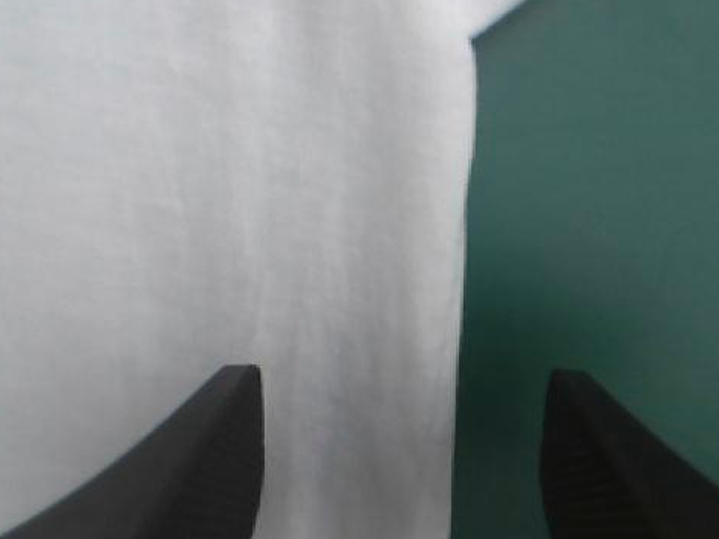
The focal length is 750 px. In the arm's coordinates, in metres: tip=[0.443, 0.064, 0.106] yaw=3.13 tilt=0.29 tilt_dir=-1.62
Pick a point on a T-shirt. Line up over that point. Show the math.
T-shirt: at (170, 153)
Where the gripper would land: (401, 385)
Offset right in the picture ≈ -0.044 m
Offset up in the picture ≈ 0.043 m
Picture right, in the arm's axes = (cos(yaw), sin(yaw)) = (cos(3.13), sin(3.13)) = (-1.000, 0.012)
Picture up, in the arm's axes = (-sin(yaw), cos(yaw)) = (-0.012, -1.000)
Move = offset right * picture right + offset up * picture up = -0.044 * (-1.000, 0.012) + 0.043 * (-0.012, -1.000) = (0.043, -0.044) m
New position = tip + move = (0.443, 0.064) + (0.043, -0.044) = (0.486, 0.020) m
Length of the move = sqrt(0.043^2 + (-0.044)^2) = 0.062 m
Lined up to begin with (within 0.02 m)? 0.062 >= 0.02, so no
